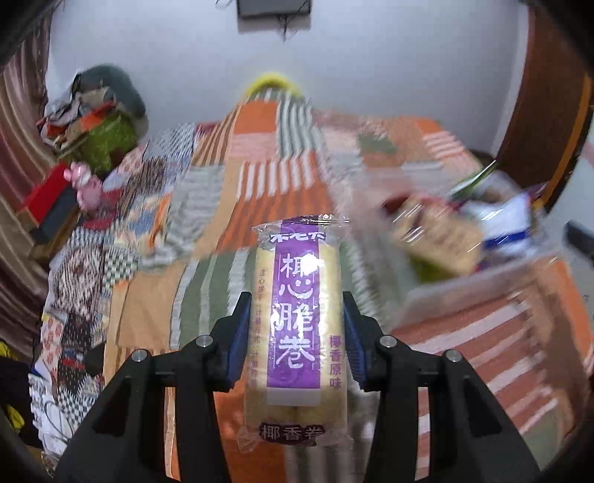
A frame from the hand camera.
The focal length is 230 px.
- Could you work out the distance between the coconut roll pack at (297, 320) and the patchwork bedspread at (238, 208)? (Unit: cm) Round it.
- 33 centimeters
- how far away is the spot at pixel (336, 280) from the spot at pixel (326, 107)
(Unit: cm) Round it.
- 150 centimeters
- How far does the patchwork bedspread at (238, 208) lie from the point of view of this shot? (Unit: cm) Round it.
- 39 centimeters
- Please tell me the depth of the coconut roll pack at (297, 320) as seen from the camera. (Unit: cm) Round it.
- 9 centimeters
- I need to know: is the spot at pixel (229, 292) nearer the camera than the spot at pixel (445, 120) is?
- yes
